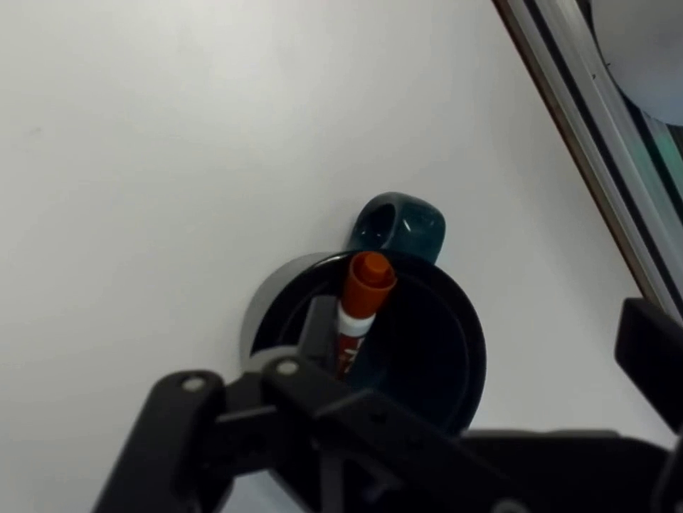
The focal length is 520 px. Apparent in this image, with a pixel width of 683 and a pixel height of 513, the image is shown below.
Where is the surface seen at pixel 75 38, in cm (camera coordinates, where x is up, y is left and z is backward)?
(10.6, 12.9, -26.4)

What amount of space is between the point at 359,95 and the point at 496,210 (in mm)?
115

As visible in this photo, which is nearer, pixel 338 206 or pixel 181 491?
pixel 181 491

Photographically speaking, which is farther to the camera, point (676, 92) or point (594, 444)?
point (676, 92)

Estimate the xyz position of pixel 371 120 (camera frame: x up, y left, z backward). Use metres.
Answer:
(0.080, -0.018, -0.309)

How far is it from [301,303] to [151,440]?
123 millimetres

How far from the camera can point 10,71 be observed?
257 mm

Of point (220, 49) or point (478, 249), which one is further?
point (478, 249)

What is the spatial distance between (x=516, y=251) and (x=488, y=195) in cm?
4.3

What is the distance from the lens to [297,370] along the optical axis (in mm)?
115

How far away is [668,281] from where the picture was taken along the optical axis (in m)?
0.35

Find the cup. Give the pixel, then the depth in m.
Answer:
[477,349], 0.232 m

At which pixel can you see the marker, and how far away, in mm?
(366, 289), 200 mm

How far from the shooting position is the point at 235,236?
0.940 feet

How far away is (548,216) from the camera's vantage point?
347mm

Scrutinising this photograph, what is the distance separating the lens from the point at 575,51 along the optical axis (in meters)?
0.31

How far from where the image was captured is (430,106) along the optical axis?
32.0 centimetres

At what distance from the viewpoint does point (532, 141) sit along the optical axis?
34.3 centimetres

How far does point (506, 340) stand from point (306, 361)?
251 millimetres
